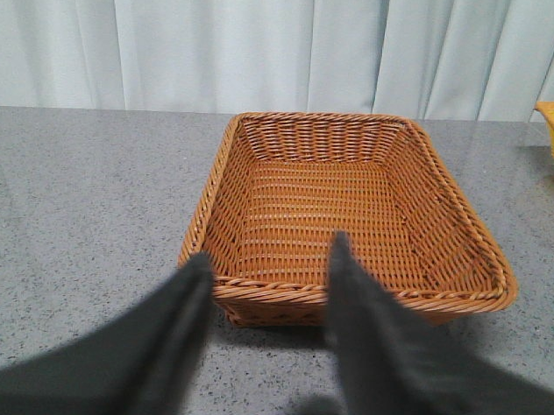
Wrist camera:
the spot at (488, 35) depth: 69.2 cm.
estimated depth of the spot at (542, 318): 36.8 cm.
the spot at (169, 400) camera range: 8.5 cm.
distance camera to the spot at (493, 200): 52.9 cm.
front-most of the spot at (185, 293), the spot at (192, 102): The spot at (185, 293).
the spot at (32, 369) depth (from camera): 6.8 cm.
